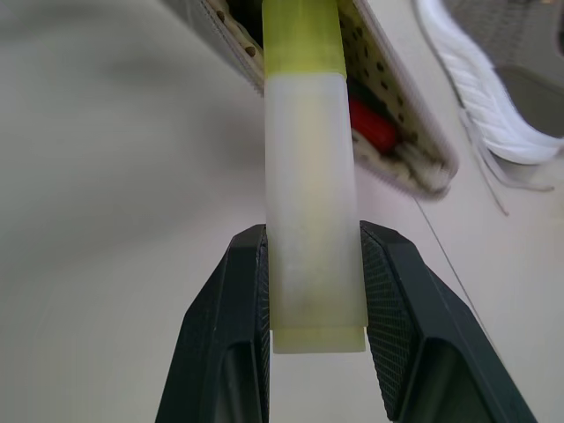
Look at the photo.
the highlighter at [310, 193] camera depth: 9cm
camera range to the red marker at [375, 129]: 12cm
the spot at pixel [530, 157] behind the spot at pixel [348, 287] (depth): 24cm
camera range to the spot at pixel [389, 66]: 11cm
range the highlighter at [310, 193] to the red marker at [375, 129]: 5cm
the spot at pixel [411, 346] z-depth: 6cm
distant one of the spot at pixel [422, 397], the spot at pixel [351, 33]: The spot at pixel [351, 33]
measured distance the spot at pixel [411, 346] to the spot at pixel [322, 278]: 3cm
